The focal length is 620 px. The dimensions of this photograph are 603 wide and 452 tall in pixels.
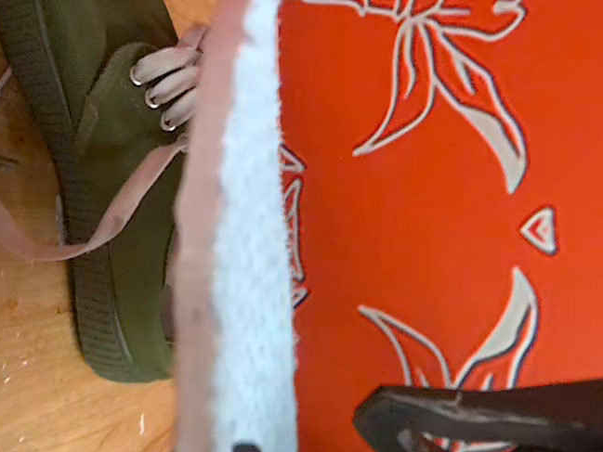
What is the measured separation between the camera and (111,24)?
268 millimetres

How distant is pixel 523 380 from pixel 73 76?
58.5cm

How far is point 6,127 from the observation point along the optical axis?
0.880 ft

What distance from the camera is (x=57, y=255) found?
0.282m

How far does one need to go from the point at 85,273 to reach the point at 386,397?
164 mm

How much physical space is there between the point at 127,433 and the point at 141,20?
0.747 feet

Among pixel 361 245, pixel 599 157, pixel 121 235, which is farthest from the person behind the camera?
pixel 361 245

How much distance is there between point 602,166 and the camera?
0.678 meters

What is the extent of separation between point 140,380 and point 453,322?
46.3 centimetres

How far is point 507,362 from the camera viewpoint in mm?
707

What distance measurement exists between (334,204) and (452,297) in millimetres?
157

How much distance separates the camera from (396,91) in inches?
28.73

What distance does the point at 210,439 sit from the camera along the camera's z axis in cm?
7.8

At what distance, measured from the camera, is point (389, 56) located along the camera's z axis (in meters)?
0.731

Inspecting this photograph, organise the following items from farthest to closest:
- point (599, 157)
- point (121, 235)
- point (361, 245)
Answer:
1. point (361, 245)
2. point (599, 157)
3. point (121, 235)

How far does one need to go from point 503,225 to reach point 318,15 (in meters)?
0.306

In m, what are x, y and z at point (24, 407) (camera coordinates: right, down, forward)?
(-0.129, 0.078, 0.289)

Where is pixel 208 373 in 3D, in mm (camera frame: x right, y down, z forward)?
(-12, 16, 79)

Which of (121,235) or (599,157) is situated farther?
(599,157)

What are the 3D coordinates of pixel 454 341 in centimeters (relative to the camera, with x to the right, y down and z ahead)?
(15.6, 10.8, 72.1)

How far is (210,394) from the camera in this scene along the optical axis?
0.079 m
